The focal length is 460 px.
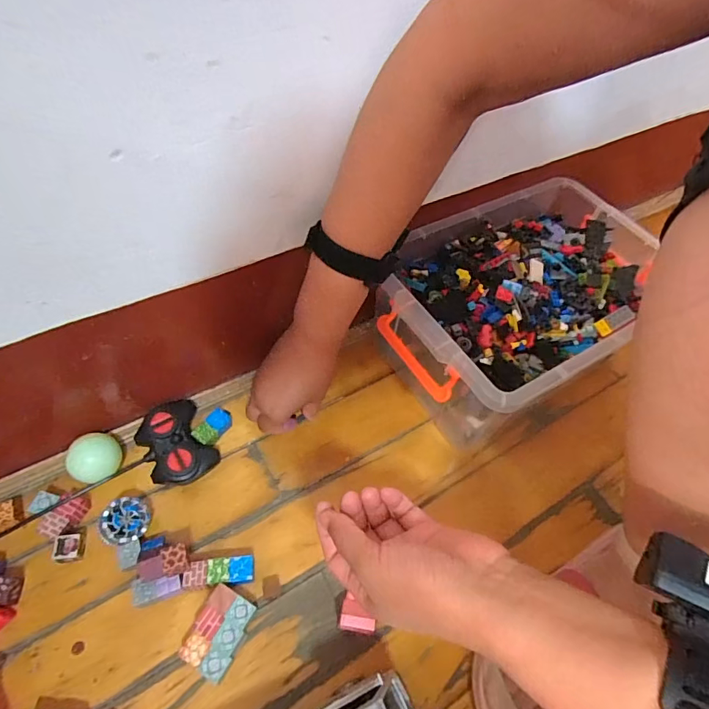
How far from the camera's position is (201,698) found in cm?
38.4

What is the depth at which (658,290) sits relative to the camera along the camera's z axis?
0.17 metres

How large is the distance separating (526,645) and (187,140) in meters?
0.35

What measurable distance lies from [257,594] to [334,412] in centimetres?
20.2

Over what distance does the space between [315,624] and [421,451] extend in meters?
0.21

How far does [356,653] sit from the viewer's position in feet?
1.33

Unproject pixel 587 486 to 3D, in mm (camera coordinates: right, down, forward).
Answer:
(261, 148, 514)

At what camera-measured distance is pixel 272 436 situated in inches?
20.32

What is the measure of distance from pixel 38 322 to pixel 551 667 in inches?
15.60

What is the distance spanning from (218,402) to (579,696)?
434mm

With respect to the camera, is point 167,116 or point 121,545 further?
point 121,545

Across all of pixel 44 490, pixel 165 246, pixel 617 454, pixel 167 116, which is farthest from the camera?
pixel 617 454

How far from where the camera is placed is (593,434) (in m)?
0.55

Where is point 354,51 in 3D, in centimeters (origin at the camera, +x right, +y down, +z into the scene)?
(0.0, -21.6, 32.7)

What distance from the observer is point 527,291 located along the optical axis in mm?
493

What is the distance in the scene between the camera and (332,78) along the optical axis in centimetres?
33.3

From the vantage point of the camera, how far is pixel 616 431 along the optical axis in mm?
551

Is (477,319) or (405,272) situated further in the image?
(405,272)

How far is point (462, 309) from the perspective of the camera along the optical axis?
0.48 m

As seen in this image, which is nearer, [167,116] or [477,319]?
[167,116]

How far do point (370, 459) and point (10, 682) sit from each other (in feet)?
1.20

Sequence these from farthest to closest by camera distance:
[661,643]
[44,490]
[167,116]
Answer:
[44,490] → [167,116] → [661,643]

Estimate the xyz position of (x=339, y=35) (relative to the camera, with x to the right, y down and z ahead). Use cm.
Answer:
(-1.0, -21.8, 31.4)
